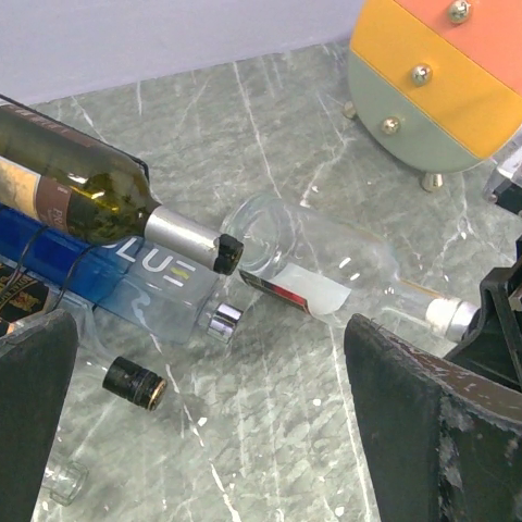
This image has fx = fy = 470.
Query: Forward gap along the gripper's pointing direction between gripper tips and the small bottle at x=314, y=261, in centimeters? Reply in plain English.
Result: Roughly 25.9 centimeters.
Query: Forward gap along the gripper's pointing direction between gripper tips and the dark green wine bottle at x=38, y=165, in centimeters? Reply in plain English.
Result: Roughly 18.3 centimeters.
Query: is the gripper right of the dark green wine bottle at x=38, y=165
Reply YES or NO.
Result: YES
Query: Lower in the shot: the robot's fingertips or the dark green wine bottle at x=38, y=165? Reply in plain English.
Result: The robot's fingertips are lower in the shot.
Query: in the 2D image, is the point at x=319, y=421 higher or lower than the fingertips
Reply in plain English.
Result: The point at x=319, y=421 is lower in the 2D image.
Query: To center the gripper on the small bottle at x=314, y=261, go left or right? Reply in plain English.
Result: My answer: right.
